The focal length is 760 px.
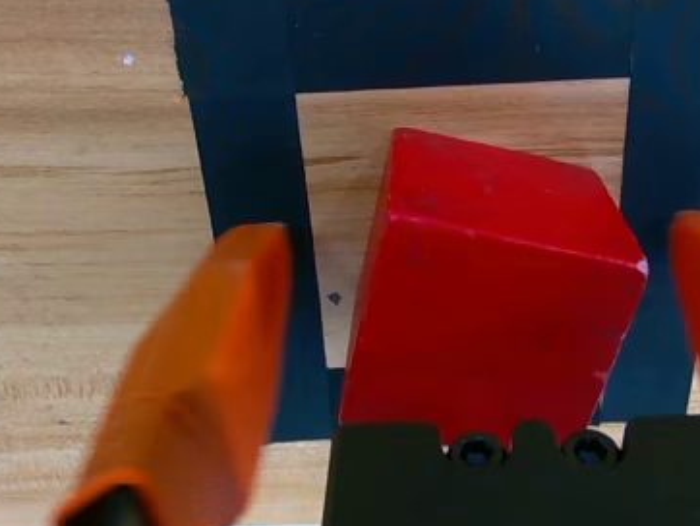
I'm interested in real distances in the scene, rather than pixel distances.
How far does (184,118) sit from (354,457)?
0.089 metres

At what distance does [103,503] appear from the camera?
88 millimetres

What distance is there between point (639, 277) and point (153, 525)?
0.071 meters

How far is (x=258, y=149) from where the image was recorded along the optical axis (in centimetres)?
14.8

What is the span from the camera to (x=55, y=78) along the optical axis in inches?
5.68

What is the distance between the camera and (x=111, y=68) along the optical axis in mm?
142

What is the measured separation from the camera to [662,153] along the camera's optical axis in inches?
5.54

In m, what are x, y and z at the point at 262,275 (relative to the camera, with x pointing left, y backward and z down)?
(0.014, -0.128, 0.002)

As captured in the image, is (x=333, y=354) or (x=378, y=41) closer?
(x=378, y=41)

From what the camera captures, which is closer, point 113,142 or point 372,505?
point 372,505

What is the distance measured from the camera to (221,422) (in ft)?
0.348

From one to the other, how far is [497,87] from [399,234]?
46 millimetres

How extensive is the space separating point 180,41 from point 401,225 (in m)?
0.060

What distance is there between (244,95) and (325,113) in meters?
0.015

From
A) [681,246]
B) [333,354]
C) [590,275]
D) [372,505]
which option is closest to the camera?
[372,505]

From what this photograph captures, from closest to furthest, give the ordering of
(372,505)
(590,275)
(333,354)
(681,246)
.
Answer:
1. (372,505)
2. (590,275)
3. (681,246)
4. (333,354)

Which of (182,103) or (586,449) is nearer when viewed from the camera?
(586,449)

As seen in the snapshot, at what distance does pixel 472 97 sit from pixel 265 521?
0.118 meters

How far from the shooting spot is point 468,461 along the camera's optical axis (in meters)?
0.078

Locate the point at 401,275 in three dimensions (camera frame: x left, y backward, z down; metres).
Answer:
(-0.007, -0.110, 0.002)

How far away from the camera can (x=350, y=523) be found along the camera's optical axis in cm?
7.1

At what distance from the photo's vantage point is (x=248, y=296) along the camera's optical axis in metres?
0.120

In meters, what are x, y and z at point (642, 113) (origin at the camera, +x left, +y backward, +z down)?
(-0.055, -0.137, -0.028)
